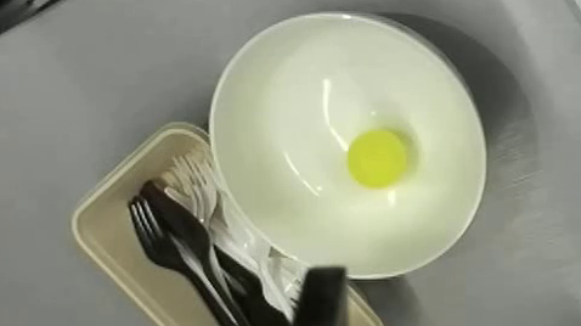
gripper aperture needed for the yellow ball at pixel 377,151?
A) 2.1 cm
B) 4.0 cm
B
